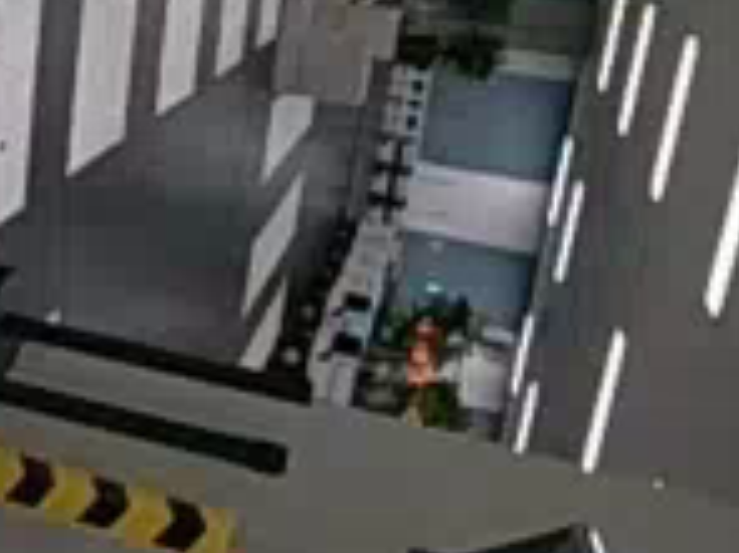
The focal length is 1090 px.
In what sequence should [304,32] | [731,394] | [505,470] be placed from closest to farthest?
1. [505,470]
2. [731,394]
3. [304,32]

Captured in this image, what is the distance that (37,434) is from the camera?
276.3 centimetres

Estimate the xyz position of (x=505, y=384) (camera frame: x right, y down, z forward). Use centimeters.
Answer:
(154.7, 128.3, 1433.9)

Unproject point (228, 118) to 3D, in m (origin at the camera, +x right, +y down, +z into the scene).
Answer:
(-0.713, -0.800, 5.522)

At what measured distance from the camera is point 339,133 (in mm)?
11185

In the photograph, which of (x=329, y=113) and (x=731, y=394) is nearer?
(x=731, y=394)

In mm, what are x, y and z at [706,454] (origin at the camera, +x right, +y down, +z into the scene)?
(1674, 898, 6366)

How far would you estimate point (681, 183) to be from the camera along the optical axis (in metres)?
8.133

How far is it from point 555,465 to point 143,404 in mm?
1169

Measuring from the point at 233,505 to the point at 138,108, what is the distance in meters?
1.692

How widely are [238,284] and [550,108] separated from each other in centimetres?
906.6

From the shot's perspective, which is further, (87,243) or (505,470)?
(87,243)

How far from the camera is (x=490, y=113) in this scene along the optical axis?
49.924 ft

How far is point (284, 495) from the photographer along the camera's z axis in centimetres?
287.3

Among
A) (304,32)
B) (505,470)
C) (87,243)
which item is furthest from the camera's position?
(304,32)

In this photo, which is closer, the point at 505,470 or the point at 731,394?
the point at 505,470

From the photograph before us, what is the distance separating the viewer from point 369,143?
14971mm

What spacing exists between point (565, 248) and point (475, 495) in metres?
10.161

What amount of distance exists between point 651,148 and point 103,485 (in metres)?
7.655

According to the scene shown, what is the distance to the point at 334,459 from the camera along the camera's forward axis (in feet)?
10.098

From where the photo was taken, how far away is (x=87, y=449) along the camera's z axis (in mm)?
2766

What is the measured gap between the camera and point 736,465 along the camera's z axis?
583.3 centimetres

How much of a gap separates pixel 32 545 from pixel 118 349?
1.813 ft
